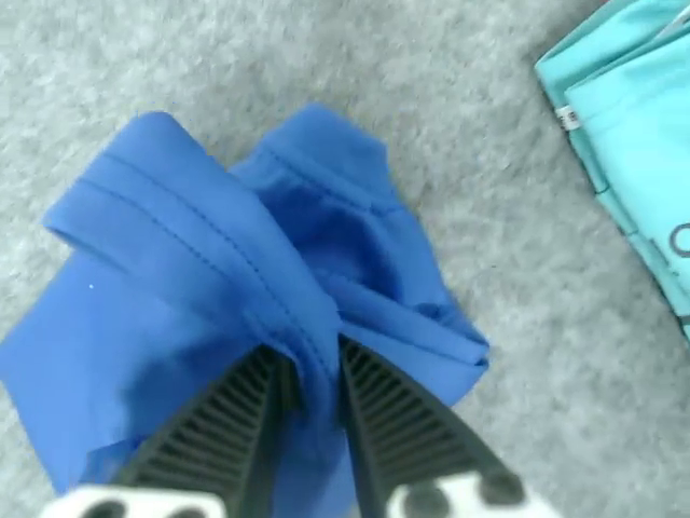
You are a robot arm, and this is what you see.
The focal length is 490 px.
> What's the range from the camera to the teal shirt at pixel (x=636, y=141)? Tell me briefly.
About 6.0 in.
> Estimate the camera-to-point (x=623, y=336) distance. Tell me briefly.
I'd say 6.6 in.
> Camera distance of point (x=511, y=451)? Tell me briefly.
6.8 in from the camera.
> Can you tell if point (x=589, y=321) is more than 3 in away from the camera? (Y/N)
Y
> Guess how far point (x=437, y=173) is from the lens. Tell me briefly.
It's about 6.3 in away.
